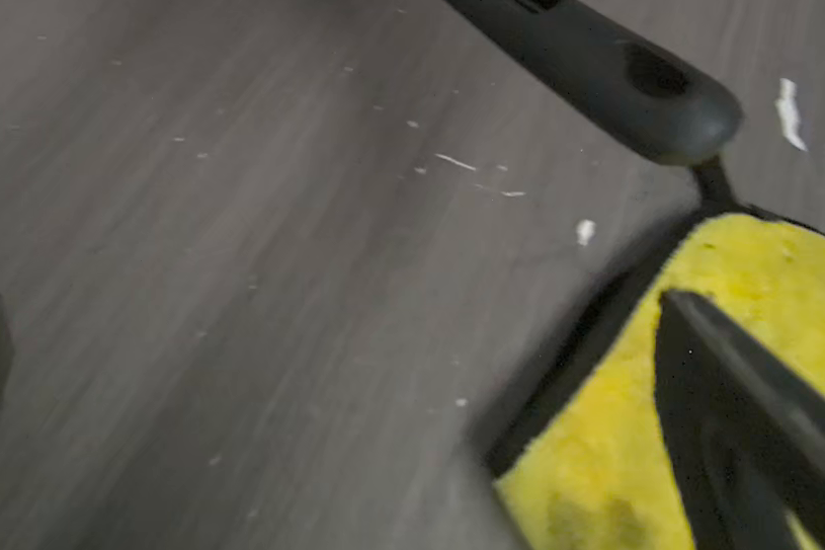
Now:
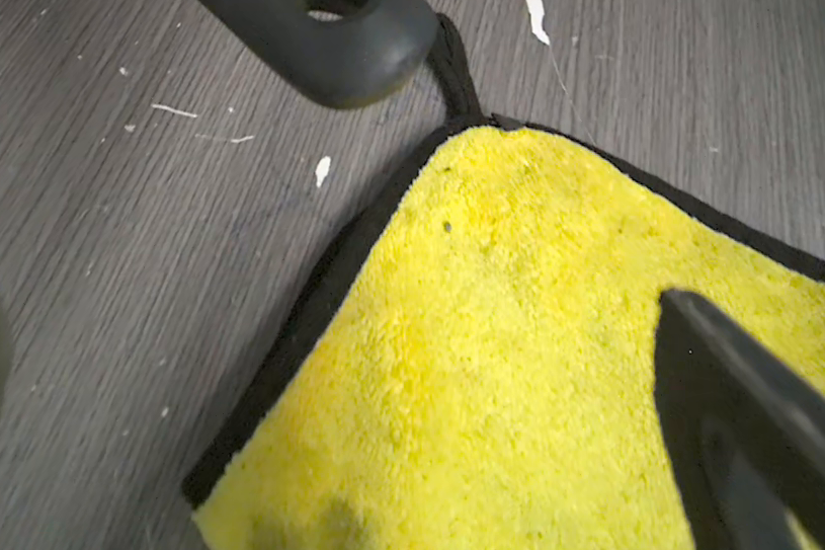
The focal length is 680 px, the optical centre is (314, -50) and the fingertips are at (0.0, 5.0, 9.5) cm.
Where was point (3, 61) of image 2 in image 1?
[321, 103]
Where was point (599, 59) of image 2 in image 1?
out of view
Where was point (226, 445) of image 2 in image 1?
[523, 432]
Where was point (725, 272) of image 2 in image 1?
out of view
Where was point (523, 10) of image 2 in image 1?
[776, 115]
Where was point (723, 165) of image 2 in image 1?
out of view
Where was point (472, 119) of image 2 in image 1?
[727, 206]
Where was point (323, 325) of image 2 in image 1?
[600, 356]
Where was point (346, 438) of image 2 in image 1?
[625, 451]
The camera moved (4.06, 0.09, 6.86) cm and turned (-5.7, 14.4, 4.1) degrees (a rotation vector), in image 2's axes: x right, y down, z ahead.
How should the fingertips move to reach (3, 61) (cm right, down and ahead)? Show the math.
Match in image 1: (321, 103)
Lens distortion: small
With the camera's turn undone = (321, 103) rotated by (5.7, -14.4, -4.1) degrees = (157, 41)
Parallax in x = 157 - 3 = 154 px
Pixels from centre = 157 - 314 = -157 px
Depth = (focal length × move right - pixels from centre × move ahead) / parallax = (680 × 4.06 - (-157) × 6.86) / 154 = (2760.8 - (-1077.02)) / 154 = 3837.82 / 154 = 24.9 cm
Right of the camera ≈ -11.4 cm
Down from the camera ≈ 3.8 cm
Offset = (right, down, depth) - fingertips = (-11.4, 3.8, 24.9) - (0.0, 5.0, 9.5) = (-11.4, -1.2, 15.4) cm
Is that point where the fingertips would close? no
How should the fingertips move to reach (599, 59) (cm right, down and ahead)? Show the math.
Match in image 1: out of view, so can't triangulate
Depth ≈ 27.0 cm
Right of the camera ≈ 11.3 cm
Down from the camera ≈ 4.0 cm
Offset = (right, down, depth) - fingertips = (11.3, 4.0, 27.0) - (0.0, 5.0, 9.5) = (11.3, -1.0, 17.5) cm
Is that point where the fingertips would close? no
